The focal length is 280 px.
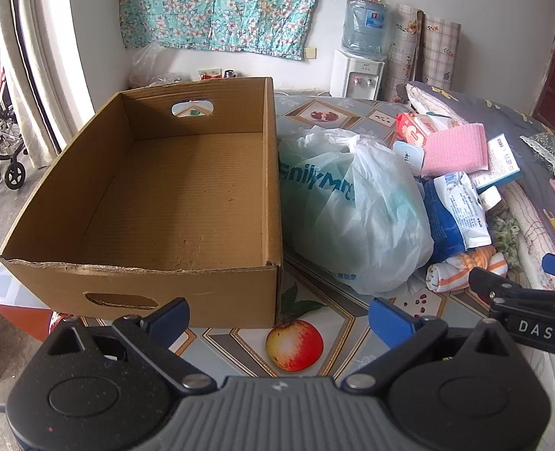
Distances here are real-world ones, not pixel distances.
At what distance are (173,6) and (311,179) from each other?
1776 mm

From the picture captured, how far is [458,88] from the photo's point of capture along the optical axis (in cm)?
175.3

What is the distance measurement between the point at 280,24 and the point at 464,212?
175.6 cm

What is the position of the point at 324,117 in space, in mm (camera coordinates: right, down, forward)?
(101, -236, 576)

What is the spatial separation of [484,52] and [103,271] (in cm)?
267.2

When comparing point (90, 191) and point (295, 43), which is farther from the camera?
point (295, 43)

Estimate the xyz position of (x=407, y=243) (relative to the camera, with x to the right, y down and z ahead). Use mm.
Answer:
(129, 18, 257)

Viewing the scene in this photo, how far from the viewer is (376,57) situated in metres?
1.455

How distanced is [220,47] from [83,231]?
1698 millimetres

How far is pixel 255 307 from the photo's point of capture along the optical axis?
0.229m

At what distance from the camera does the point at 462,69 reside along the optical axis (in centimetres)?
162.9

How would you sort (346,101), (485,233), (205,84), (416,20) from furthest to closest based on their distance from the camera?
(416,20) → (346,101) → (205,84) → (485,233)

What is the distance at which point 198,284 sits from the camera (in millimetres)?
196

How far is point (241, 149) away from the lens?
18.66 inches

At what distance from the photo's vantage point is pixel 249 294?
0.688 feet

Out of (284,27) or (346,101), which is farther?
(284,27)

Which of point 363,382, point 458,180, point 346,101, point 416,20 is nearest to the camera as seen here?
point 363,382

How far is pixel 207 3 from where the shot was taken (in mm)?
1297

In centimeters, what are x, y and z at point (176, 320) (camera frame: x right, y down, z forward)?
(-4.7, 4.4, 11.8)

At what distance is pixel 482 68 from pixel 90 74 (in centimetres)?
280.8

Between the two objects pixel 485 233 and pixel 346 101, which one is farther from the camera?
pixel 346 101

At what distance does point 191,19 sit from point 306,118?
146.3 centimetres

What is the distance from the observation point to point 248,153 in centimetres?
46.6
